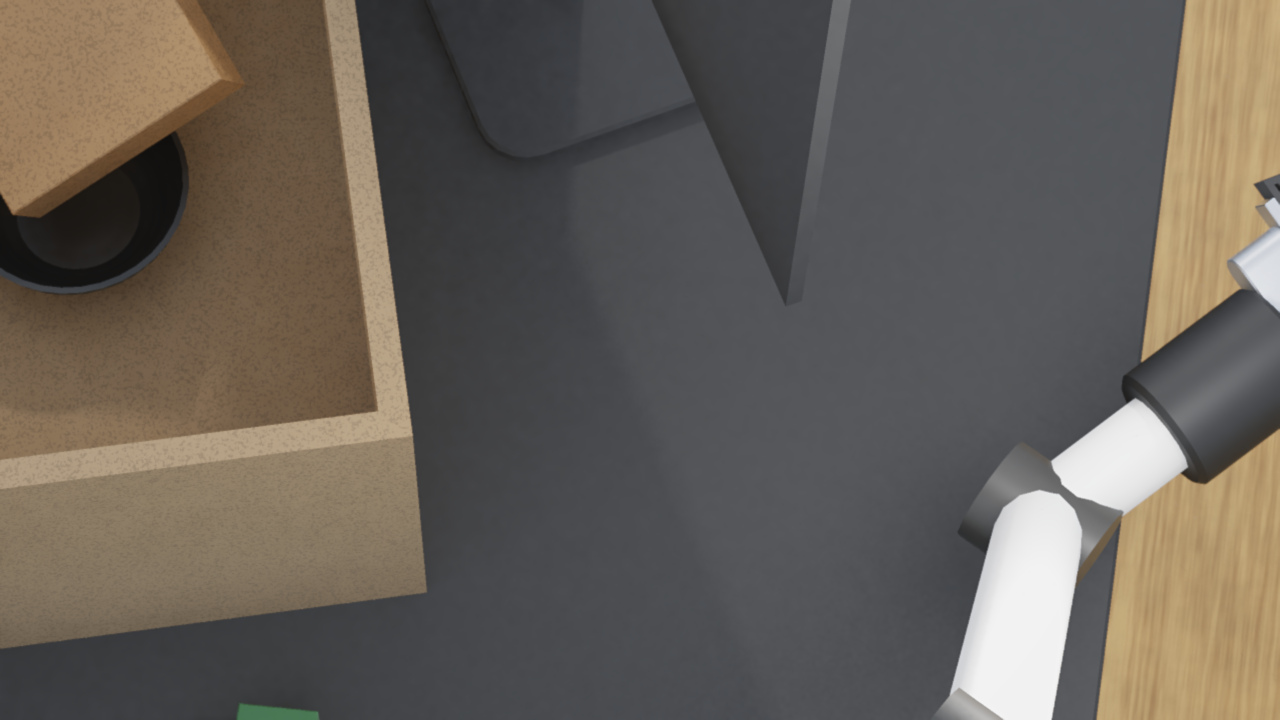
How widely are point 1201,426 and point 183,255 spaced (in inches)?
20.31

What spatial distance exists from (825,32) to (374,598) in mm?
472

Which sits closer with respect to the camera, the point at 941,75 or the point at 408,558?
the point at 408,558

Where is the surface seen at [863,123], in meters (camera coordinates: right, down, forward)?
(0.113, -0.120, 1.984)

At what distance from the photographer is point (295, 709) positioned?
1.840m

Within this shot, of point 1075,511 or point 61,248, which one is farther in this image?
point 61,248

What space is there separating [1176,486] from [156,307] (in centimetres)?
118.0

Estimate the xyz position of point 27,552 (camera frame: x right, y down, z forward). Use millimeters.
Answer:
(-274, 86, 1751)

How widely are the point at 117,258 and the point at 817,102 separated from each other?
0.482 metres

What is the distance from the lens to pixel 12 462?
5.495ft

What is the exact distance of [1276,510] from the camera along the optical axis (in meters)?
2.915

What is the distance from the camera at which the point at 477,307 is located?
1.943 metres

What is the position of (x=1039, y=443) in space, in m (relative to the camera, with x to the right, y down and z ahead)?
(0.197, 0.041, 1.923)

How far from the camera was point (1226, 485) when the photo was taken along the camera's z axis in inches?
115.00

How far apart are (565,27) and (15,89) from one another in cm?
28.5

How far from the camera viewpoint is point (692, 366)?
1.934 meters

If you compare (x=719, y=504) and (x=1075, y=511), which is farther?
(x=719, y=504)

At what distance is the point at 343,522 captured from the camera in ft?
5.825

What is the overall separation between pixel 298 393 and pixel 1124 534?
1123 mm

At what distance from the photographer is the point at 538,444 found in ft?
6.290

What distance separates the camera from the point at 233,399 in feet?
6.295
